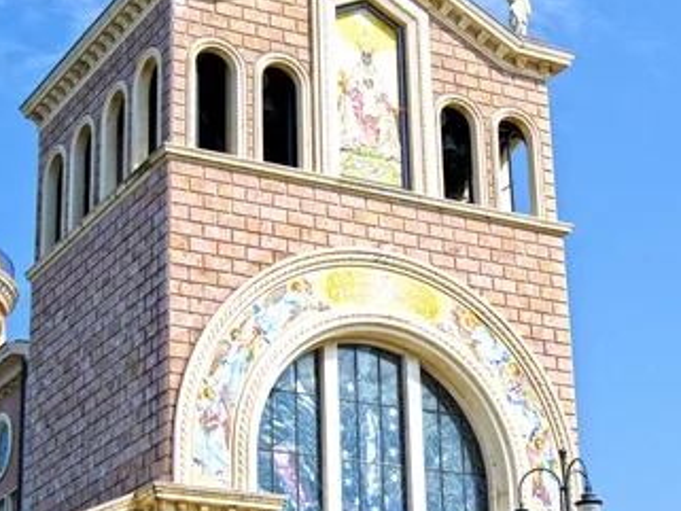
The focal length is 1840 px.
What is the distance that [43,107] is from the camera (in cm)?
3411

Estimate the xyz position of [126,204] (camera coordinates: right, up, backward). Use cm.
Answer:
(-349, 83, -3000)

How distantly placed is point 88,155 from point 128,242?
3.52m

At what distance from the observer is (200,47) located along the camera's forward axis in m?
29.9

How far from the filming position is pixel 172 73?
29.4 meters

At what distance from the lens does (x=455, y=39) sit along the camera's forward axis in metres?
32.6

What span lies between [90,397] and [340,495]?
14.9 ft

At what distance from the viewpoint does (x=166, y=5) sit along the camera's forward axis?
30063 millimetres

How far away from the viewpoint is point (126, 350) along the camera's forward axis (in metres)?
29.0

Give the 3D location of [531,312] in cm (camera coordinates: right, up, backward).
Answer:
(324, -97, -3123)

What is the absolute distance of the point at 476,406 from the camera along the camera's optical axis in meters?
30.1

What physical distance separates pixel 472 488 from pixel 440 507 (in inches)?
30.7

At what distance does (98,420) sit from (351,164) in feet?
19.4

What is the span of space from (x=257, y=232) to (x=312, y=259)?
39.7 inches

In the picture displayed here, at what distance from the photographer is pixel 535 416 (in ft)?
100.0

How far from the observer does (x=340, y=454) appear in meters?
28.6

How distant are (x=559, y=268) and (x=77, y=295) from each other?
8311 millimetres

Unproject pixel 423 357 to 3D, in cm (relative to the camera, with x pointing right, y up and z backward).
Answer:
(135, -166, -3003)
